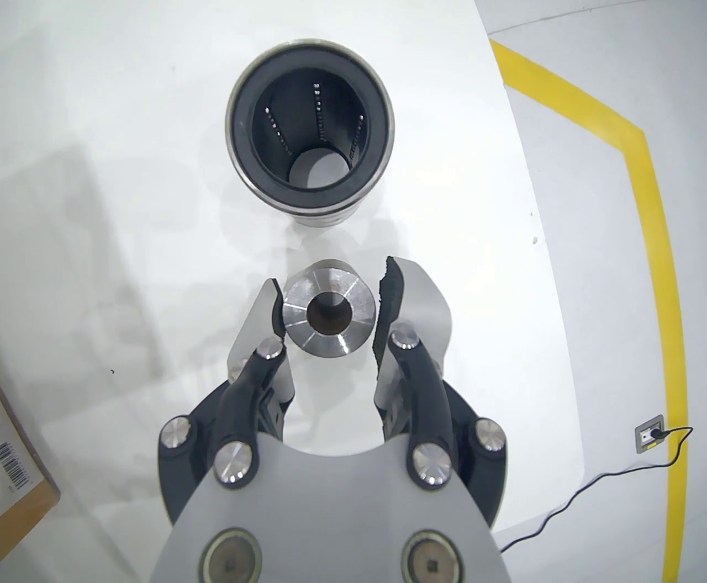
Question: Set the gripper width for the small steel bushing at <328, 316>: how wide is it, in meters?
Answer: Probably around 0.036 meters.

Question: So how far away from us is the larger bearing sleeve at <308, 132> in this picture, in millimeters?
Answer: Its depth is about 121 millimeters.

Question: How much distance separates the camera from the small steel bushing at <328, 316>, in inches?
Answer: Depth: 4.1 inches.

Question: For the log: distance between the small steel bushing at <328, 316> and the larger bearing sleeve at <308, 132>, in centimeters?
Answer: approx 8.5 centimeters

